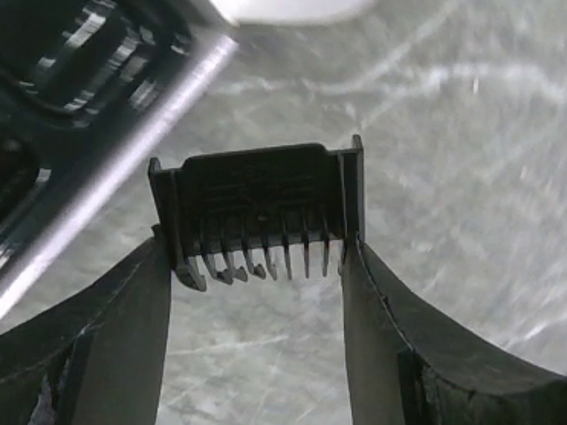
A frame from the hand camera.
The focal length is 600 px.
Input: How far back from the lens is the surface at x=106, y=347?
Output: Along the camera's viewing axis, the surface at x=106, y=347 is 93 mm out.
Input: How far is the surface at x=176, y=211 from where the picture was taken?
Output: The surface at x=176, y=211 appears at a camera distance of 145 mm.
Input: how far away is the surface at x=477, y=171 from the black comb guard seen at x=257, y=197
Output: The real-world distance between the black comb guard seen at x=257, y=197 and the surface at x=477, y=171 is approximately 260 mm.
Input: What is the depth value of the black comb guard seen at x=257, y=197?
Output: The range from the camera to the black comb guard seen at x=257, y=197 is 145 mm.
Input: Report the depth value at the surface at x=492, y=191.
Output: The camera is separated from the surface at x=492, y=191 by 382 mm.
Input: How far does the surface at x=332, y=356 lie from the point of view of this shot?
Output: The range from the camera to the surface at x=332, y=356 is 372 mm.
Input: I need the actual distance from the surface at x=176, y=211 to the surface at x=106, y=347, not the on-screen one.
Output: The surface at x=106, y=347 lies at a distance from the surface at x=176, y=211 of about 56 mm.
